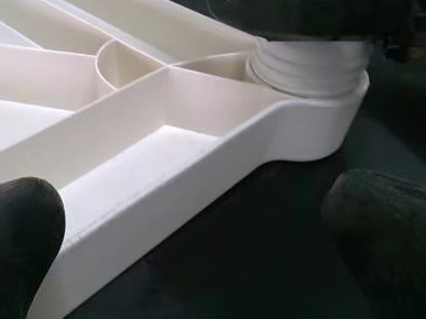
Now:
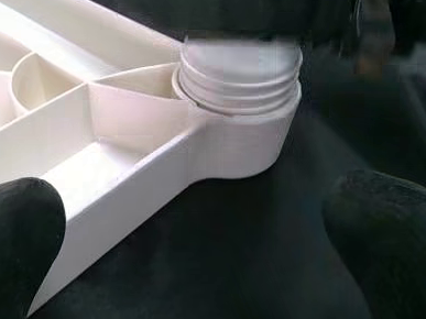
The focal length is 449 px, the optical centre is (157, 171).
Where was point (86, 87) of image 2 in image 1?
[166, 70]
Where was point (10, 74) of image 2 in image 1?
[95, 56]
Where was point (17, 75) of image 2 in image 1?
[101, 58]
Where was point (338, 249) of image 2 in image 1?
on the gripper
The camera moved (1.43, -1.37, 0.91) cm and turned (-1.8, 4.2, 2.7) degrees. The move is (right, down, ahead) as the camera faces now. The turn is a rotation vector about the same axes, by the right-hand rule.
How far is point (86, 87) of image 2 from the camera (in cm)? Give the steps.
In image 1: (166, 70)
Lens distortion: small
Without the rotation = (166, 70) rotated by (1.8, -4.2, -2.7) degrees = (128, 55)
Shift in x = 128 - 86 = 42 px
Pixels from centre = 128 - 157 = -29 px
Depth = (focal length * move right - pixels from centre * move ahead) / shift = (449 * 1.43 - (-29) * 0.91) / 42 = (642.07 - (-26.39)) / 42 = 668.46 / 42 = 15.9 cm
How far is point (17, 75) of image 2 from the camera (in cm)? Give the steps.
In image 1: (101, 58)
Lens distortion: small
Without the rotation = (101, 58) rotated by (1.8, -4.2, -2.7) degrees = (61, 45)
Shift in x = 61 - 17 = 44 px
Pixels from centre = 61 - 157 = -96 px
Depth = (focal length * move right - pixels from centre * move ahead) / shift = (449 * 1.43 - (-96) * 0.91) / 44 = (642.07 - (-87.36)) / 44 = 729.43 / 44 = 16.6 cm
